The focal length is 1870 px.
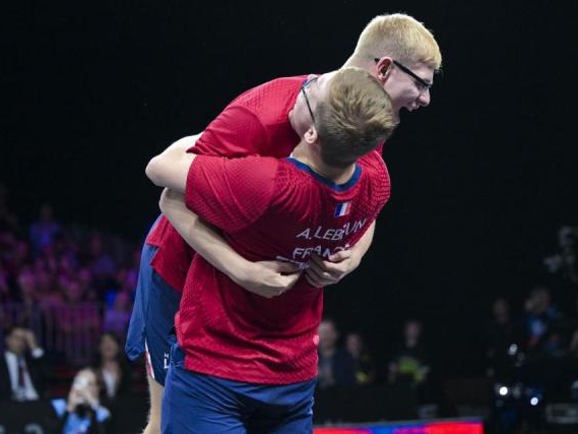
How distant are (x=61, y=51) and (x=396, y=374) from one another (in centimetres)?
464

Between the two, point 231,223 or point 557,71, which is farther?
point 557,71

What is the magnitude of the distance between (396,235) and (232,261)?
1585 cm

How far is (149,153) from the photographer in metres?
18.9

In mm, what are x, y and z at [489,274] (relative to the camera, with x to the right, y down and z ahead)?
(2209, 639, 20650)

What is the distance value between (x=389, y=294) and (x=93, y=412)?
28.7 ft

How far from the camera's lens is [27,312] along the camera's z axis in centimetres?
1772

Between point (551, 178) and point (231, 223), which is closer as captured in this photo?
point (231, 223)

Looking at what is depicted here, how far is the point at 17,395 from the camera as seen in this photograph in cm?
1471

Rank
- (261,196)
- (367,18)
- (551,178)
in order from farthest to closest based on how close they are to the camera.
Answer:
(551,178)
(367,18)
(261,196)

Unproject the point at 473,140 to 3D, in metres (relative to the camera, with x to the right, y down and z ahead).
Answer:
(1.94, -0.80, 19.64)

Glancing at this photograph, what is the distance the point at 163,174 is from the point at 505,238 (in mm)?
16033

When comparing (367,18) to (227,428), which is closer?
(227,428)

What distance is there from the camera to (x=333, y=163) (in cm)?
439

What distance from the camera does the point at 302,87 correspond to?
4.58 meters

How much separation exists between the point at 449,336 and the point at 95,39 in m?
5.80

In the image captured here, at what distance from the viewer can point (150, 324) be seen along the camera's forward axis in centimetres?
558

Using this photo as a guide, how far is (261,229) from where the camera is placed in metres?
4.54

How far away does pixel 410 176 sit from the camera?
19455 mm

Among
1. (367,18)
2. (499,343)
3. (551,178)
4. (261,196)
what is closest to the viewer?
(261,196)

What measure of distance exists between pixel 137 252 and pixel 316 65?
24.2ft

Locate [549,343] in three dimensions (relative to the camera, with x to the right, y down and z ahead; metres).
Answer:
(2.16, 1.05, 15.55)

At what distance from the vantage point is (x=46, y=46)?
18.7m
